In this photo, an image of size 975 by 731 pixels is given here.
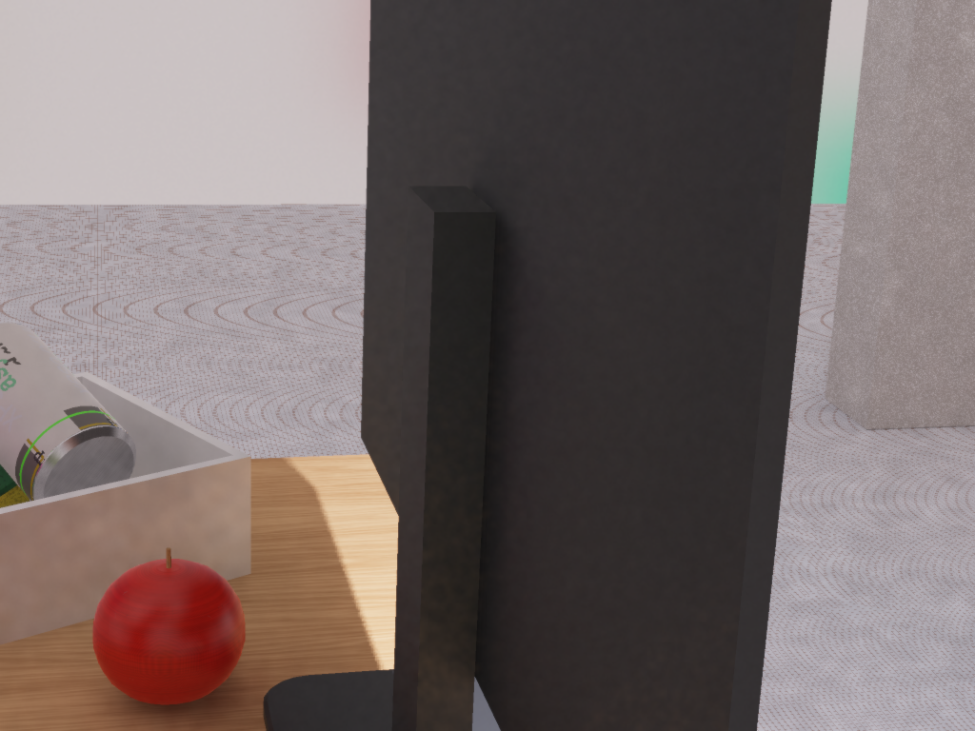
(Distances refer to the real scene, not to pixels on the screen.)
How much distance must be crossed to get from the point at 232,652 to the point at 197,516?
0.149 m

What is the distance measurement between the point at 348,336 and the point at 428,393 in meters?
3.281

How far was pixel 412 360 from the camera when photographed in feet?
2.263

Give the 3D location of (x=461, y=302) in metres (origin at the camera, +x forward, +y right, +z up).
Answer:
(0.652, -0.011, 0.025)

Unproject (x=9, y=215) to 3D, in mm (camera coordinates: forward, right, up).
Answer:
(5065, -1489, 468)

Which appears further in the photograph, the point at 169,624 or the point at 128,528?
the point at 128,528

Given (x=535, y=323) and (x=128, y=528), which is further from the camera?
(x=128, y=528)

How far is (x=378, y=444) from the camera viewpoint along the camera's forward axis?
0.939 meters

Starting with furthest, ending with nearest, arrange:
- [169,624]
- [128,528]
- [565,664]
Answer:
[128,528]
[169,624]
[565,664]

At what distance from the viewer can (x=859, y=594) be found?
2615 mm

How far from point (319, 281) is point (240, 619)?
3.653 meters

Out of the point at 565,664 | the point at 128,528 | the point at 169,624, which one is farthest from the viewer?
the point at 128,528

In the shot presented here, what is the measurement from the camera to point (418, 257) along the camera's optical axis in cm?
67.2

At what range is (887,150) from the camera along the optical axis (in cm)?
328.5

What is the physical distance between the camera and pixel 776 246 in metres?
0.385

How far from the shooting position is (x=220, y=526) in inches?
37.47

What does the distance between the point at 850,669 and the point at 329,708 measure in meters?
1.694

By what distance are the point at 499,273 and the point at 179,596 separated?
10.23 inches

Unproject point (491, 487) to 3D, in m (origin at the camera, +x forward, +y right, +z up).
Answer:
(0.670, 0.002, -0.050)

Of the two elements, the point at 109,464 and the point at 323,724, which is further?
the point at 109,464

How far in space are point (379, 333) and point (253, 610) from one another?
0.570 ft

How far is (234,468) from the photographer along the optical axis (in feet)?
3.110

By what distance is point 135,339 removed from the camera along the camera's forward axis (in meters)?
3.822
